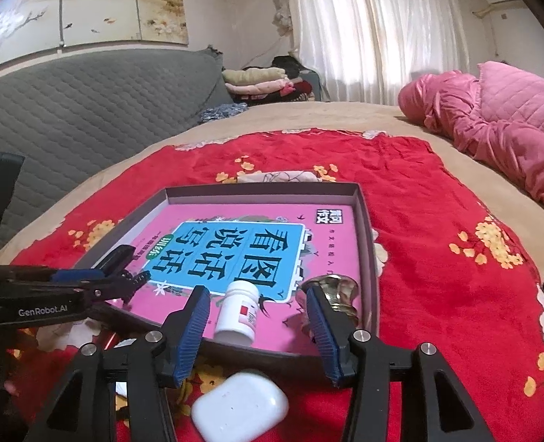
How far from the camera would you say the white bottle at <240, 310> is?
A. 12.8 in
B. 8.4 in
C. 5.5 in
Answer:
C
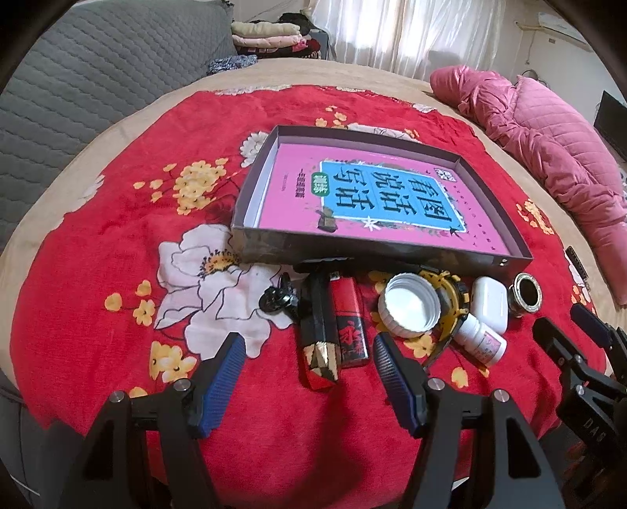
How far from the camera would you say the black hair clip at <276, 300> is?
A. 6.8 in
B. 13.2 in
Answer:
A
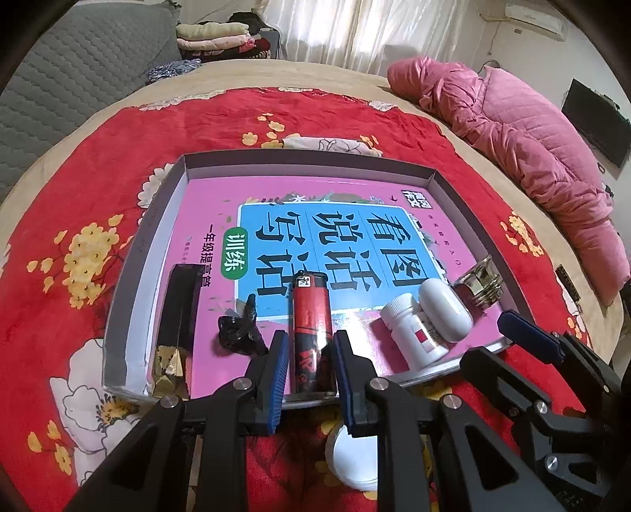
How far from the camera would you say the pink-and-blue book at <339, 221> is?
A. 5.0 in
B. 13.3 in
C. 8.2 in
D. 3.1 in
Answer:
C
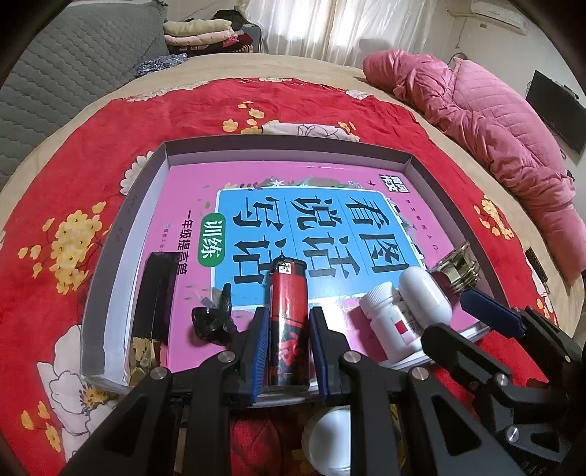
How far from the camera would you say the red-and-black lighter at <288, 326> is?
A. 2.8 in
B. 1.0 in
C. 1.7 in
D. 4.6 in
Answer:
D
